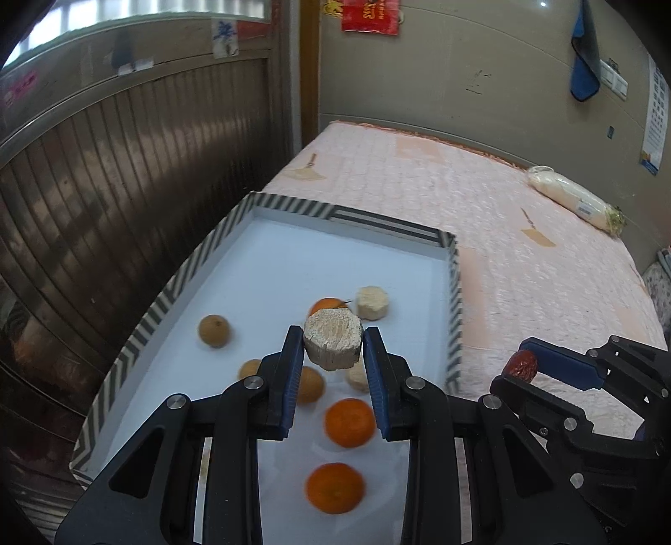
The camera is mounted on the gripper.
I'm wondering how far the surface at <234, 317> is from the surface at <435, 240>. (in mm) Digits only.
201
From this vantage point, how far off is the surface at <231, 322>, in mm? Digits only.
199
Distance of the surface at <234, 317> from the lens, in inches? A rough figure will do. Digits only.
8
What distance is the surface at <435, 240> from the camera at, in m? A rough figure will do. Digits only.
0.24
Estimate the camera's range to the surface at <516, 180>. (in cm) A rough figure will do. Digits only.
45
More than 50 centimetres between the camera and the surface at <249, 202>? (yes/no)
no
